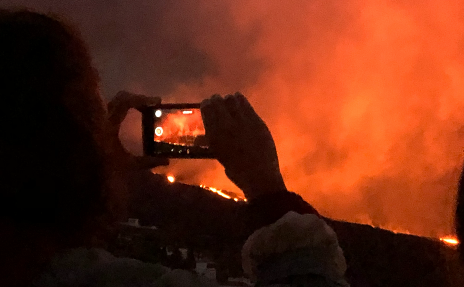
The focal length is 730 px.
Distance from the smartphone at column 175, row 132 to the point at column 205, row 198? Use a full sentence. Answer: As the crow flies, the point at column 205, row 198 to the smartphone at column 175, row 132 is 230 millimeters.
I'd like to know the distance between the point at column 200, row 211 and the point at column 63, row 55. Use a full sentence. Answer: The point at column 200, row 211 and the point at column 63, row 55 sit about 479 millimeters from each other.
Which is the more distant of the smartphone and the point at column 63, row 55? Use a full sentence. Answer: Of the smartphone and the point at column 63, row 55, the one farther from the camera is the smartphone.
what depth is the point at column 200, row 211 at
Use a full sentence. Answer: By my estimate, the point at column 200, row 211 is 1109 millimeters from the camera.
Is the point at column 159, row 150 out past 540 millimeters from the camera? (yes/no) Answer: yes
